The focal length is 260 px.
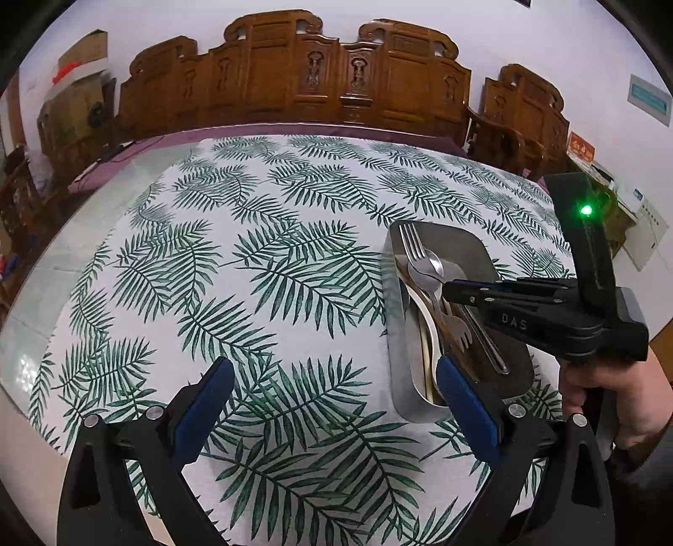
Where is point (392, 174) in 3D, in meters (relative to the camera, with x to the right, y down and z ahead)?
(0.115, -0.229, 0.489)

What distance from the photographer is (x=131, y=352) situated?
0.20m

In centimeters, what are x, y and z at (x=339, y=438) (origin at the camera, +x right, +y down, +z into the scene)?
(0.2, 12.2, 18.1)

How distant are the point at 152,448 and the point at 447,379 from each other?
0.12 metres

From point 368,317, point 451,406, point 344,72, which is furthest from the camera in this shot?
point 344,72

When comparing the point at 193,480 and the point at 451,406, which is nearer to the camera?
the point at 451,406

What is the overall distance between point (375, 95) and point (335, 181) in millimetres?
971

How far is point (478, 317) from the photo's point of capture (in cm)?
22.9

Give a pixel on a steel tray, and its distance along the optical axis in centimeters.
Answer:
[471, 248], 29.0 centimeters

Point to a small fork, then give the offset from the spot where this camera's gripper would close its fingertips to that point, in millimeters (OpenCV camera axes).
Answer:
(459, 332), offset (116, 9, 92)

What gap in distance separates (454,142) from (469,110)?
20.9cm

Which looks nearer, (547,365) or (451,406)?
(451,406)

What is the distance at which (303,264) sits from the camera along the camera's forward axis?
30.1 cm

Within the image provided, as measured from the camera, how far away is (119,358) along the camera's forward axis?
19.5cm

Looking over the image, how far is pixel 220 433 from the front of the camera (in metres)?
0.17

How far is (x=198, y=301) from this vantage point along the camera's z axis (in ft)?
0.83

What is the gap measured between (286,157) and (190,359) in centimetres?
45.6

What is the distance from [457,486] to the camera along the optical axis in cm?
15.1

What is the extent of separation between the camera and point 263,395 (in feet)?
0.65

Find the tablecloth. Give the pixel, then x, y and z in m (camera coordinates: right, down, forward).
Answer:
(236, 273), at (-0.116, -0.014, 0.284)
